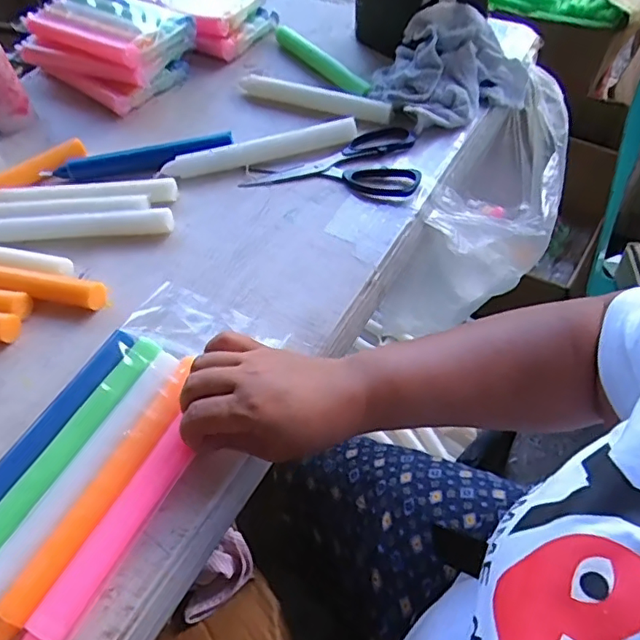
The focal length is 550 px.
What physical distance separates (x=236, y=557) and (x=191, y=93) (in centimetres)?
56.2

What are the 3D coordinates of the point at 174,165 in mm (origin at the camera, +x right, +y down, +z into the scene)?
(-153, -163, 573)

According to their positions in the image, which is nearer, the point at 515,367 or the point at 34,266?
the point at 515,367

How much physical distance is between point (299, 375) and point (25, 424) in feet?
0.746

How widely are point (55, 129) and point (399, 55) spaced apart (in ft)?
1.434

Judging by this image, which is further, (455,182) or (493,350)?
(455,182)

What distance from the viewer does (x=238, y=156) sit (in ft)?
1.867

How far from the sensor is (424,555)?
459 millimetres

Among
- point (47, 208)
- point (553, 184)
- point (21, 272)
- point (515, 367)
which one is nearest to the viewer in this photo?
point (515, 367)

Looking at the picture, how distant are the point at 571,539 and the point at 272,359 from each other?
7.80 inches

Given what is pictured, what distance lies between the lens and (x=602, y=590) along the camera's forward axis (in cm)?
21.3

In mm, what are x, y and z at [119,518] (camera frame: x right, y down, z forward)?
(-125, 124, 342)

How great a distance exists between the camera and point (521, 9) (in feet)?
4.099

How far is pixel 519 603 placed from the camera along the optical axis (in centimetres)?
23.1

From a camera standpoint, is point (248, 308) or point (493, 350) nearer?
point (493, 350)

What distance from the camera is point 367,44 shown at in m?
0.708

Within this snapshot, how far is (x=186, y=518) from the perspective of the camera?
0.363 metres

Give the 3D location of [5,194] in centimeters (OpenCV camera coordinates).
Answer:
(-32.4, -12.9, 56.2)

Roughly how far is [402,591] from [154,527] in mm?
221

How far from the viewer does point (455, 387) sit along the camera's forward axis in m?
0.359

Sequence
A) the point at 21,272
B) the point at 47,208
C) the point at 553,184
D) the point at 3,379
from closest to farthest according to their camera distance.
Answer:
the point at 3,379, the point at 21,272, the point at 47,208, the point at 553,184

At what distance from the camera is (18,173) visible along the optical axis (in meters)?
0.582

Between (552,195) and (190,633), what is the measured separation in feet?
2.002
